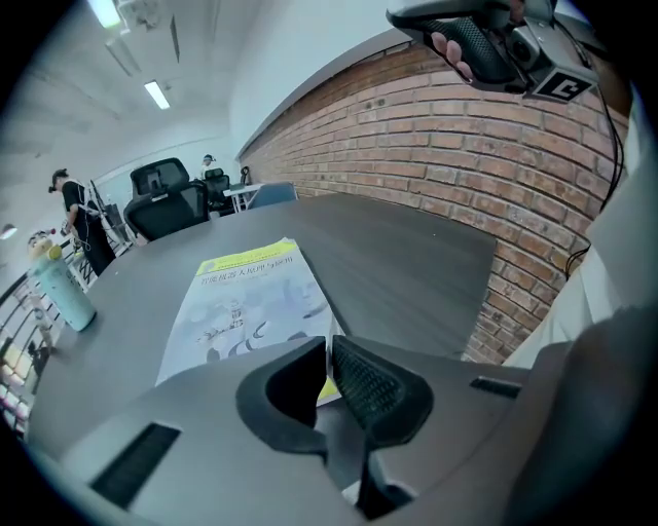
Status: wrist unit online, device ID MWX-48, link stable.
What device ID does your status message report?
The reported device ID is MWX-48.

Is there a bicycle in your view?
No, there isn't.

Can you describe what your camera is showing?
My camera shows a black gripper in front of a book on a dark table, with a light blue bottle to the left, a brick wall to the right, and office chairs and people in the background.

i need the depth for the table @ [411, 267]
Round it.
25 cm

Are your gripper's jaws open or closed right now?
Nearly closed, with the tips almost touching.

